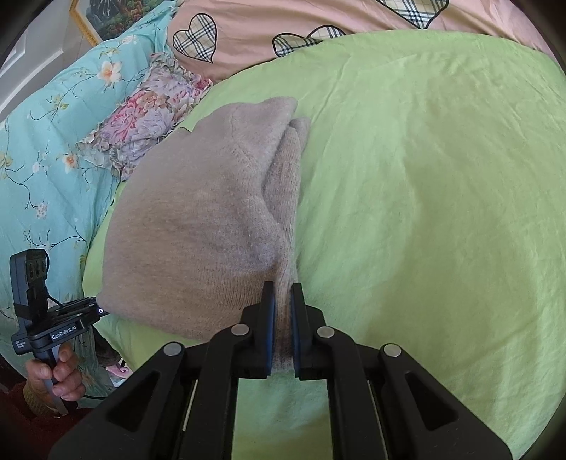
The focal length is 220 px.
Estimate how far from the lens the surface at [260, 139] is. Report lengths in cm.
16.0 cm.
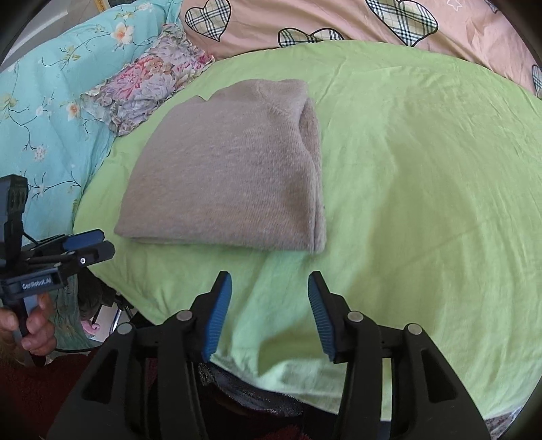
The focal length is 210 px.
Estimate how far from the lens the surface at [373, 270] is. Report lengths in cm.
14.2 cm.
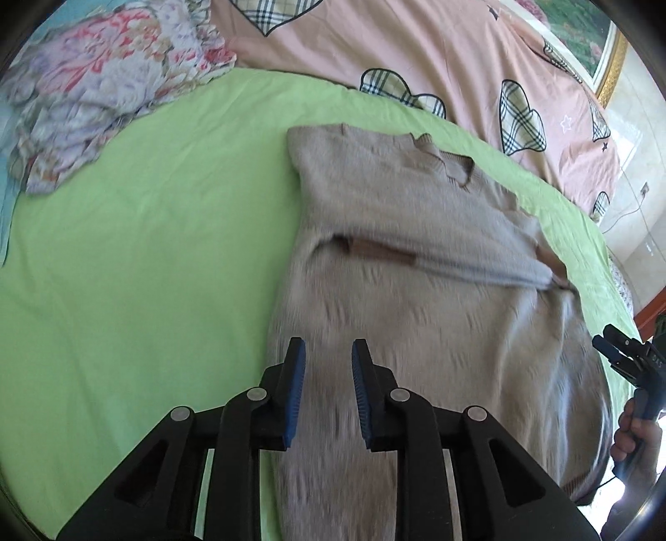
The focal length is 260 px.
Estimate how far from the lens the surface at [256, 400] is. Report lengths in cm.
7.2 cm.
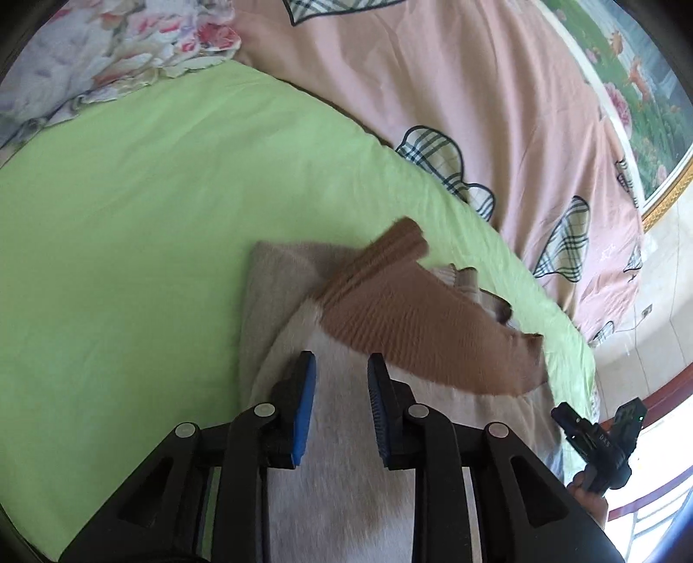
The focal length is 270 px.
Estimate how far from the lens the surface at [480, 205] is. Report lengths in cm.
35.9 cm.
